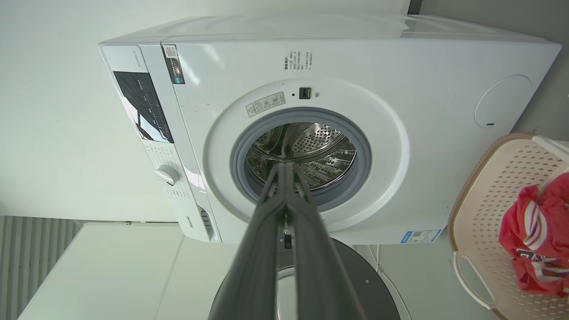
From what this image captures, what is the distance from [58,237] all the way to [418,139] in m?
2.572

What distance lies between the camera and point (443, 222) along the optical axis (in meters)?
0.661

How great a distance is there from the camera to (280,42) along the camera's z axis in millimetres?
358

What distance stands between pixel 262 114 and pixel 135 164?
3.993 feet

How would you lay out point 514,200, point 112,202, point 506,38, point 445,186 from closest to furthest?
point 506,38 < point 514,200 < point 445,186 < point 112,202

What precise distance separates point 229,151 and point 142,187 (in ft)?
4.036

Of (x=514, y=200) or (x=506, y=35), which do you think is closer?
(x=506, y=35)

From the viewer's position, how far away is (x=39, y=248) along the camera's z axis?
5.505 feet

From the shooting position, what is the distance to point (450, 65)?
0.379 meters

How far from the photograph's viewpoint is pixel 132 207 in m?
1.576

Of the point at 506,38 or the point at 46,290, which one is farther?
the point at 46,290

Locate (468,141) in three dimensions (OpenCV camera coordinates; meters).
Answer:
(0.412, -0.036, 0.477)

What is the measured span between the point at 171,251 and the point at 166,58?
1494 millimetres

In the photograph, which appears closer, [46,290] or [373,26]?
[373,26]

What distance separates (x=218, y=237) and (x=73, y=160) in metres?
1.276

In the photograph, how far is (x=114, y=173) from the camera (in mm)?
1377

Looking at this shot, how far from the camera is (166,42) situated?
14.42 inches

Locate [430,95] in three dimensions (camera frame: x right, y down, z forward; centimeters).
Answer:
(28.2, -11.7, 41.3)

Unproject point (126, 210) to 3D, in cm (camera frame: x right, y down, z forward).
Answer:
(-113.5, 39.2, 160.5)

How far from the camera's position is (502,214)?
1.519ft

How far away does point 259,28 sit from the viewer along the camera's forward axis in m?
0.456

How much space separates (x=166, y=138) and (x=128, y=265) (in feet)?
4.735

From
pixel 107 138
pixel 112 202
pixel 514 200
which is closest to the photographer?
pixel 514 200
